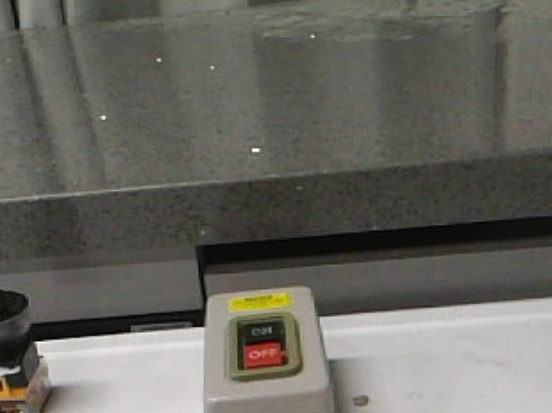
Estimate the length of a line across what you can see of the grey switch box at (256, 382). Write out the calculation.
Real span: about 5.7 cm
Edges: (204, 382), (333, 382)
Apparent span = 333 - 204 = 129 px
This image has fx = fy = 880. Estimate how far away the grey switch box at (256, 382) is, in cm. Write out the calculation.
Depth = focal length * real span / apparent span = 880 * 5.7 / 129 = 38.9 cm
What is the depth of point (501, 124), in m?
0.54
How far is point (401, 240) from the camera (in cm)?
53.0
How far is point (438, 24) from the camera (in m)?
0.85
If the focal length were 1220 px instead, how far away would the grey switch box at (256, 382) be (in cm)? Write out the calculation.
Depth = focal length * real span / apparent span = 1220 * 5.7 / 129 = 53.9 cm
